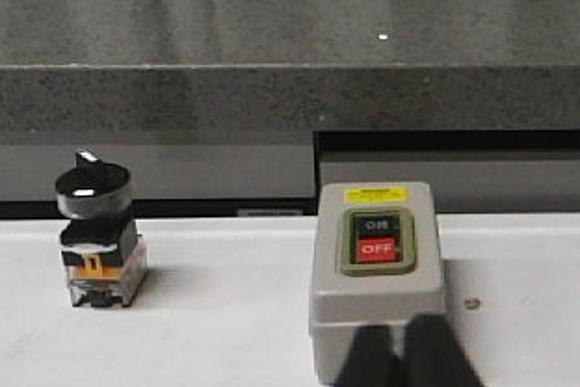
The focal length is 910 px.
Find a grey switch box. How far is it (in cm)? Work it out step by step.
Position in the image: (376, 253)
Edge pixels: (313, 283), (443, 283)
Apparent span = 443 - 313 = 130 px
Actual span ≈ 5.6 cm
Distance = focal length * actual span / apparent span = 910 * 5.6 / 130 = 39.2 cm
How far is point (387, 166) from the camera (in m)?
0.549
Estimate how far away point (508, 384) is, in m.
0.411
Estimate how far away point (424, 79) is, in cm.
51.6
